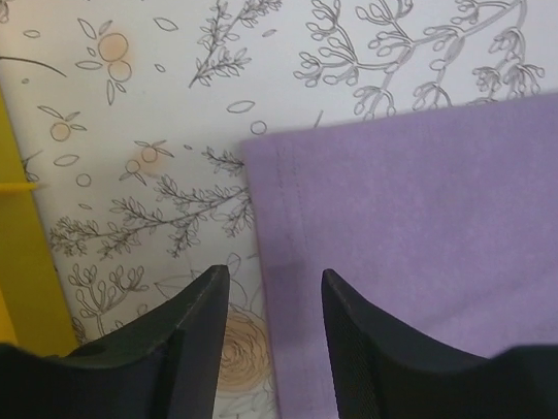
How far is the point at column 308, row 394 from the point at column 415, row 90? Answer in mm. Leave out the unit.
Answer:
137
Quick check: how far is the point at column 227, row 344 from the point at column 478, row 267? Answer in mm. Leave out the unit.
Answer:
112
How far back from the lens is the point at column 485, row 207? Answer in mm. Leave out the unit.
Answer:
167
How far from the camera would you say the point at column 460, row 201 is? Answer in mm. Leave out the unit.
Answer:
167
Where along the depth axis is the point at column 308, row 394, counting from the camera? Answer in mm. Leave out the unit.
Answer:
177
